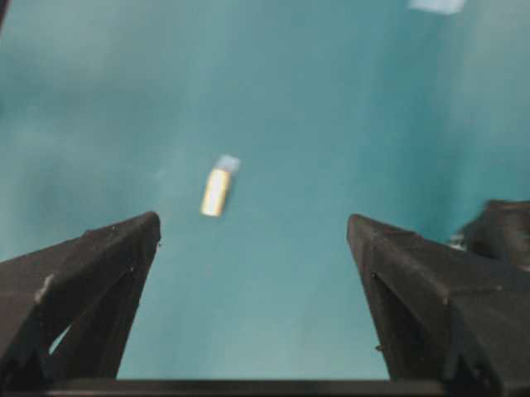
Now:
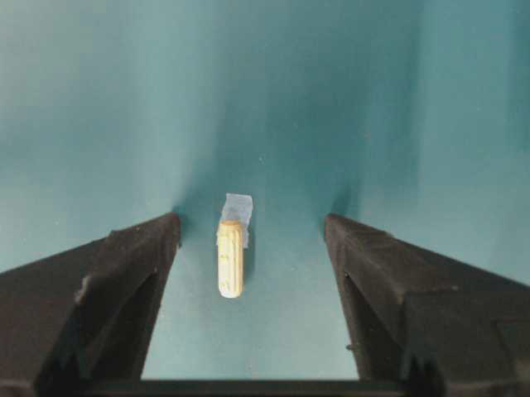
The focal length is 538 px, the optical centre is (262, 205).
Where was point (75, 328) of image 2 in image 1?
on the gripper
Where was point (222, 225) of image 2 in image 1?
[216, 172]
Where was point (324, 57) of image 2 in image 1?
[299, 95]
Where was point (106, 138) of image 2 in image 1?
[162, 103]
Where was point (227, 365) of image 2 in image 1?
[190, 266]
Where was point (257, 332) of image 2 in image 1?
[215, 248]
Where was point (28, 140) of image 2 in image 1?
[115, 90]
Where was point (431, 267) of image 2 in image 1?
on the gripper
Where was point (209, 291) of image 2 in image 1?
[193, 214]
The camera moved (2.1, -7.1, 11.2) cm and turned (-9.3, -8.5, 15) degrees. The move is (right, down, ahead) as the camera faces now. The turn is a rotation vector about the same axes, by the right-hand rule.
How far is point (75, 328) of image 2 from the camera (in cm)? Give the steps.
Match in image 1: it moves with the camera, so can't triangulate
Estimated depth ≈ 9.0 cm
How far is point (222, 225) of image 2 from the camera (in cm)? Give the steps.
Match in image 1: (216, 172)
Lens distortion: small
With the camera's turn undone = (216, 172) rotated by (9.3, 8.5, -15) degrees = (276, 87)
Shift in y = 87 - 225 = -138 px
Pixels from centre = 87 - 205 = -118 px
Depth = (focal length · move down - pixels from centre · move ahead) / shift = (538 · (-7.1) - (-118) · 11.2) / (-138) = (-3819.8 - (-1321.6)) / (-138) = -2498.2 / (-138) = 18.1 cm
